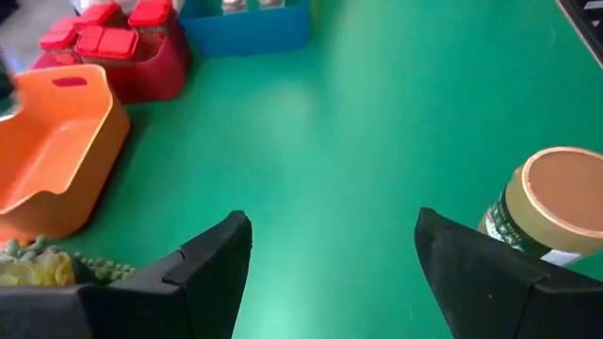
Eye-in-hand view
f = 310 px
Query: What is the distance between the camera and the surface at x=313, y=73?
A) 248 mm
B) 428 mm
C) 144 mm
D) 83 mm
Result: B
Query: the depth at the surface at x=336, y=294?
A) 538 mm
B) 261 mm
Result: B
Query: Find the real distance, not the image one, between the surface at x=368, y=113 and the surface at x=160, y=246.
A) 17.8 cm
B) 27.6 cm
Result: B
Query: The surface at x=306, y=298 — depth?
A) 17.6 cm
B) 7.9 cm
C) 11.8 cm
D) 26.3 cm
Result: D
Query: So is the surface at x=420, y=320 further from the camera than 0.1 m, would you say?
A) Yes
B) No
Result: A
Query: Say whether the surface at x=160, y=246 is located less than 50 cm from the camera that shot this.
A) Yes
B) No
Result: A
